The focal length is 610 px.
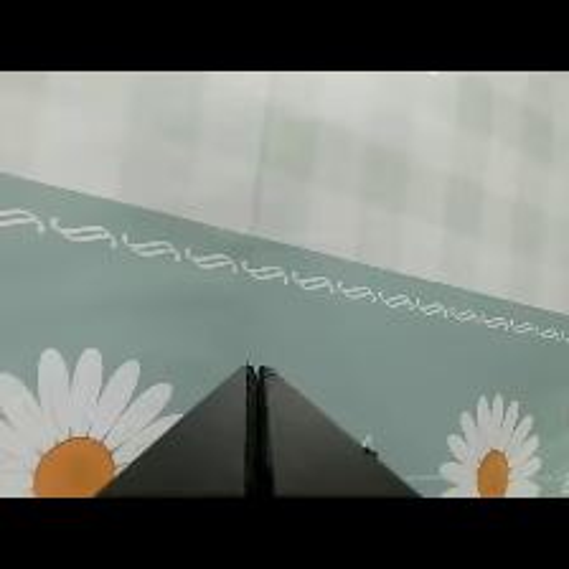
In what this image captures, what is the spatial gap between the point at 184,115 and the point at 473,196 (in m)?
0.232

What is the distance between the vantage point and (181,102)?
318 mm

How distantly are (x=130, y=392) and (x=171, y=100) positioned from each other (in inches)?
5.92

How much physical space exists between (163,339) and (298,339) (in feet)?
0.277

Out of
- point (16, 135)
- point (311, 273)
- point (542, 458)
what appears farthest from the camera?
point (542, 458)

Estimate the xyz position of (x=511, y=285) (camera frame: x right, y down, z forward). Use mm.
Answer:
(189, -7, 467)

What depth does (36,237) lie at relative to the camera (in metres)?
0.277

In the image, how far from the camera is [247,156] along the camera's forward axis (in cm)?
33.9

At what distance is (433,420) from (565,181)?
0.801 feet

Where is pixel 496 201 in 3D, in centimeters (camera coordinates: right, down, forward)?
(17.4, -7.0, 45.9)

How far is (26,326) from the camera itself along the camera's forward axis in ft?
0.897

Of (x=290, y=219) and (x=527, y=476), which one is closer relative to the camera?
(x=290, y=219)

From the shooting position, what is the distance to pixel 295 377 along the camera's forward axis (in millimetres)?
354

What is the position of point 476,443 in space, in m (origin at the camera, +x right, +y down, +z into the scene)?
(0.152, 0.107, 0.440)

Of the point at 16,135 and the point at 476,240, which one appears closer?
the point at 16,135

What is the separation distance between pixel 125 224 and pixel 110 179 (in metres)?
0.023

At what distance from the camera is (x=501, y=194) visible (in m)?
0.462

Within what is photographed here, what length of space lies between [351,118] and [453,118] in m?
0.096

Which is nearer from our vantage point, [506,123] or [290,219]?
[290,219]

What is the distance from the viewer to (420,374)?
410 mm

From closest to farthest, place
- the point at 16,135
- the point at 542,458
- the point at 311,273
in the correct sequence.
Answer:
the point at 16,135, the point at 311,273, the point at 542,458

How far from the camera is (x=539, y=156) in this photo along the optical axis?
1.609 ft

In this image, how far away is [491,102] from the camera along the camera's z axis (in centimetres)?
45.8
